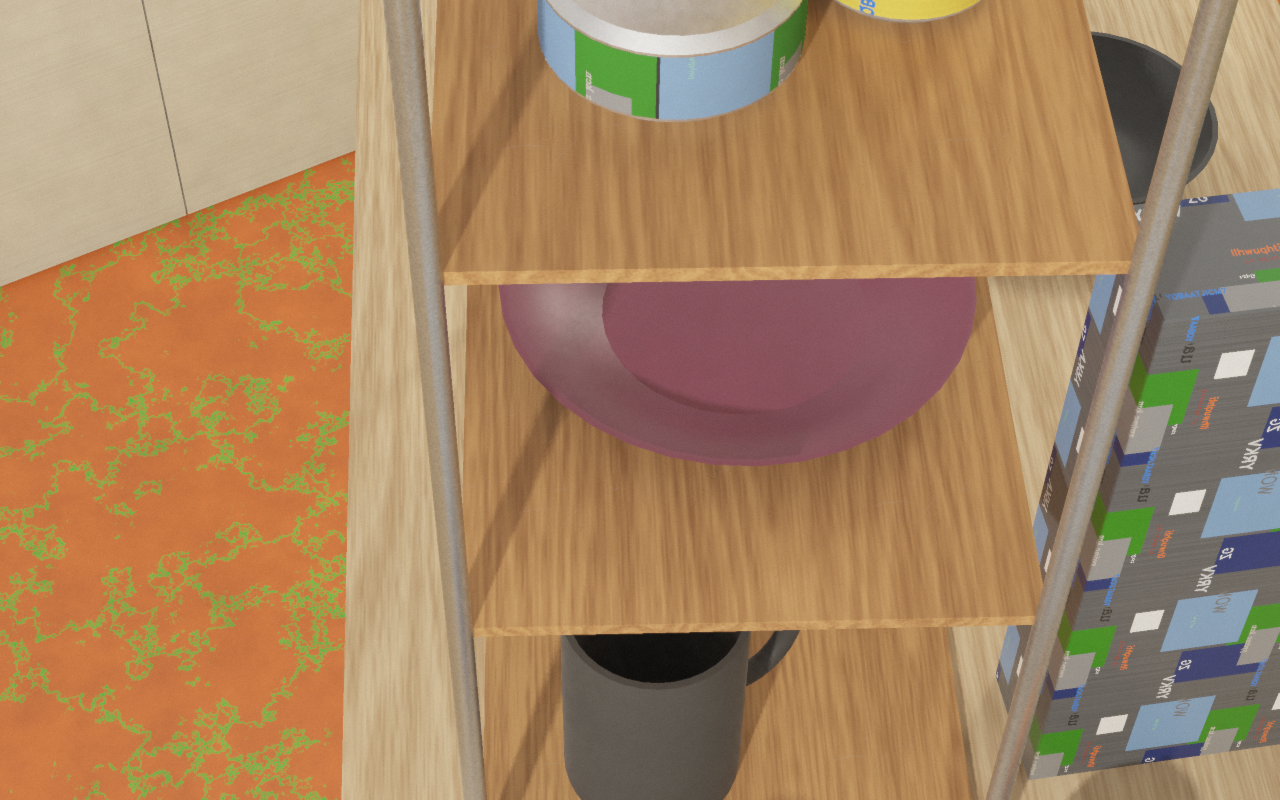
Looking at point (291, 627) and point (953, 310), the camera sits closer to point (953, 310).
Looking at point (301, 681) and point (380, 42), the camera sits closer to point (380, 42).
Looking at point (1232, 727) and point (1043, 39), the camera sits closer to point (1043, 39).
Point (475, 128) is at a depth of 677 millimeters.
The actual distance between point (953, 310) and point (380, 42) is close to 522 millimeters.
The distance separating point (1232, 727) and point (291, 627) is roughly 1141 millimeters.
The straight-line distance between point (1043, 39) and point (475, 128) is 186 millimeters.
